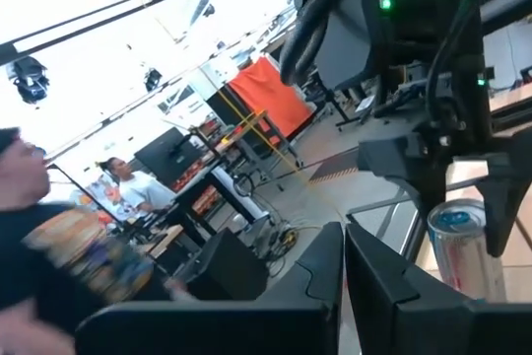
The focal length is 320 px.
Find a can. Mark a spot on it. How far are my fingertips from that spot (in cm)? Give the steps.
Where the fingertips would meet: pixel (343, 236), depth ≈ 11.0 cm
Can: pixel (470, 269), depth ≈ 25.8 cm
Ahead = object depth - fingertip depth = 25.8 - 11.0 = 14.8 cm
Right of the fingertips ≈ 11.7 cm
Down from the fingertips ≈ 5.3 cm
Straight-line distance = √(ahead² + right² + down²) = √(14.8² + 11.7² + 5.3²) = 19.6 cm
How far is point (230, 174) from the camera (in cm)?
374.4
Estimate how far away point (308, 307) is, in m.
0.04
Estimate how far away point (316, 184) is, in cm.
387.2
